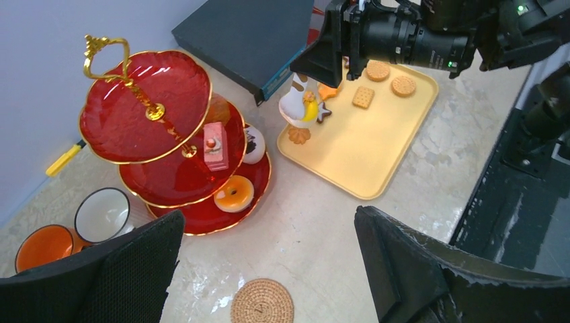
To get the gold handle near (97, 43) sharp after focusing on the orange mug, would the focus have to move farther out?
Options: no | yes

no

Assuming grippers parked at each side edge of the image and the closer one picks things up, will the right gripper pick up the gold handle?
Options: yes | no

no

To narrow the gap between the orange mug and the top tier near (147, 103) by nudging only the top tier, which side of the top tier do you touch, left or right, in the camera's view?
Options: right | left

right

If someone viewed this photo upside down, would the top tier look lower than the orange mug to them?
Options: no | yes

yes

After rotating the image 180 degrees, is the top tier on the right or left of the orange mug?
Options: right | left

left

If a function returns true when its first argument is nearer the camera, does `check(the orange mug, the gold handle)` return true?
Options: no | yes

no

